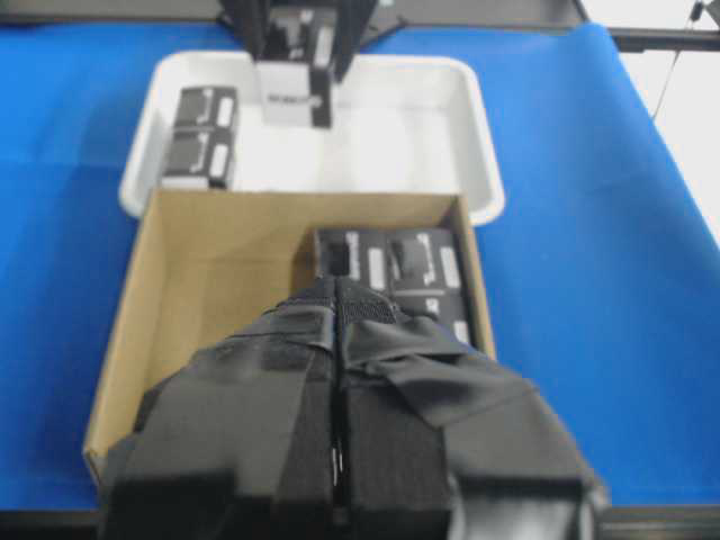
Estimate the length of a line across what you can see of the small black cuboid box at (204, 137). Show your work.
Actual size ~ 4.7 cm
Opposite edges: (172, 135), (234, 140)
Size in pixels = sqrt((234 - 172)**2 + (140 - 135)**2) = 62 px
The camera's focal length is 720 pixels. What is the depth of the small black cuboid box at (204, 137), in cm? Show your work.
Depth = focal length * actual size / size in pixels = 720 * 4.7 / 62 = 54.6 cm
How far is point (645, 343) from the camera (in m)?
0.512
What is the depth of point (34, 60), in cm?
68.3
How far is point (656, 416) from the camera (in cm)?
47.6
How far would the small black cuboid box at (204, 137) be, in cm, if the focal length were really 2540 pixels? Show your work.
Depth = focal length * actual size / size in pixels = 2540 * 4.7 / 62 = 192.5 cm
